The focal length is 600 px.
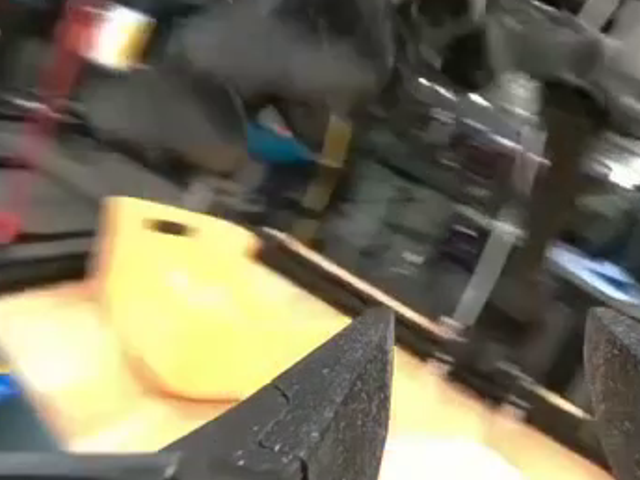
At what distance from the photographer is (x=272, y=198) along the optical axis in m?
2.538

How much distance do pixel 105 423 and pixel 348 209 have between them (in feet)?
10.434

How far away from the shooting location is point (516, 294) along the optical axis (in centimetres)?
70.4

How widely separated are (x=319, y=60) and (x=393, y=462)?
0.269 m

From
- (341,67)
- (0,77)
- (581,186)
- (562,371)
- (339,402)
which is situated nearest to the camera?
(339,402)

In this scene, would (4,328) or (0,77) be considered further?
(0,77)

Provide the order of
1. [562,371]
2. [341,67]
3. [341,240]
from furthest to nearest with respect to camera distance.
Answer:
[341,240] → [562,371] → [341,67]

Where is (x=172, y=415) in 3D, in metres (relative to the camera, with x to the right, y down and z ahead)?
(-0.101, 0.124, 0.452)

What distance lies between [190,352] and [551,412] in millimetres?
493

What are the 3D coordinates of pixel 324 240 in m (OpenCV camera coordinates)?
(0.041, 0.004, 3.627)

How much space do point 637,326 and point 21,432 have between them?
0.261m

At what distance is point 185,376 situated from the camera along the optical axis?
46.1 centimetres

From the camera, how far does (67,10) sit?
2078 millimetres

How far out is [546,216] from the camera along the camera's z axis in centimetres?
63.0

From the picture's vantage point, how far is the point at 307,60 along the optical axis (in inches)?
9.22

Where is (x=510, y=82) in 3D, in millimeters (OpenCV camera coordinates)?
(122, -101, 369)

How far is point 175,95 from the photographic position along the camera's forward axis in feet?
0.776

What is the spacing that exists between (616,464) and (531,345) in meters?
0.693

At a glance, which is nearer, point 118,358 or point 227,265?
point 118,358

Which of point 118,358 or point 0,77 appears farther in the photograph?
point 0,77

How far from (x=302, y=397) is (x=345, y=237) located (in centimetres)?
352.6

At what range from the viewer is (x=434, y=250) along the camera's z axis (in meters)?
3.459

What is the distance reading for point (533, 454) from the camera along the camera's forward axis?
65.1cm
